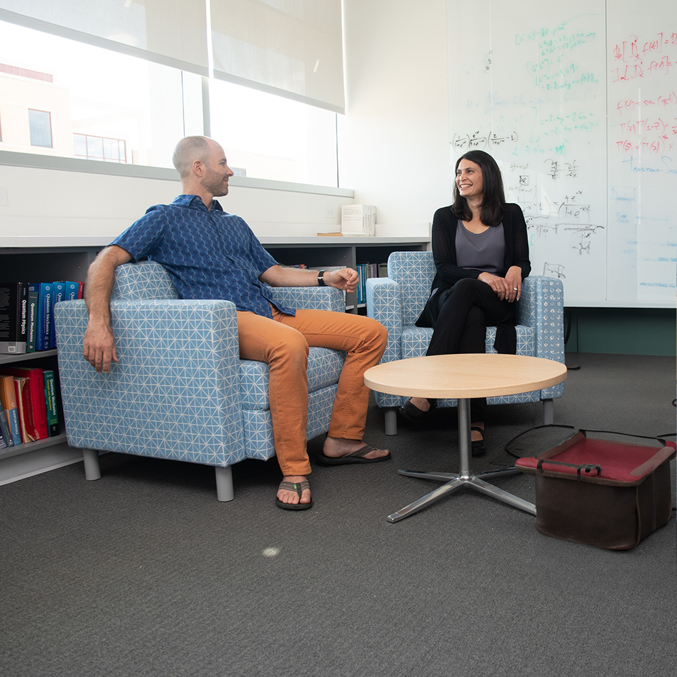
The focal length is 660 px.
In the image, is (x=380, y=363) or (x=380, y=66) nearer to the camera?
(x=380, y=363)

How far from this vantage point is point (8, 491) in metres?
2.11

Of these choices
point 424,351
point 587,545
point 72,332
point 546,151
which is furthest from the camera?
point 546,151

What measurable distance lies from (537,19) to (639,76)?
701 mm

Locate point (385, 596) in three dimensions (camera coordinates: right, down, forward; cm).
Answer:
(10, 55, 139)

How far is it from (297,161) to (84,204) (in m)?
2.02

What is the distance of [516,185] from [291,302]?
83.0 inches

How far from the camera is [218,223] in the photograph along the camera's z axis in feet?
7.84

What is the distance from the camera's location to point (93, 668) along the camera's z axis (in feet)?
3.86

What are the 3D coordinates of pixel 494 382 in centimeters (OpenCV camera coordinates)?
(40, 11, 167)

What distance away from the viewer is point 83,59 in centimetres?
312

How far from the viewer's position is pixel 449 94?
4.23 metres

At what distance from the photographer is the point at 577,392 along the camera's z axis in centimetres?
320

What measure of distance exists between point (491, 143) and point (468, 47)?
627mm

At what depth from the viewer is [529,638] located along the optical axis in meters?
1.21

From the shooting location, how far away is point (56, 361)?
7.90 feet

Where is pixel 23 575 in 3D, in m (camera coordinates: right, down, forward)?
(-0.74, 0.56, 1.55)

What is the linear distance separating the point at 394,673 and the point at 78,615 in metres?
0.68

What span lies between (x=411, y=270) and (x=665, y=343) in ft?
6.59

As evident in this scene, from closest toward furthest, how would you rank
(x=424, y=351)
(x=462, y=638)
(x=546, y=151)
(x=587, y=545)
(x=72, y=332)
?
(x=462, y=638)
(x=587, y=545)
(x=72, y=332)
(x=424, y=351)
(x=546, y=151)

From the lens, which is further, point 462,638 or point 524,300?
point 524,300

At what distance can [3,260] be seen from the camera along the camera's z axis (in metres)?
2.47

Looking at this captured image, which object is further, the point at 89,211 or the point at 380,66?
the point at 380,66
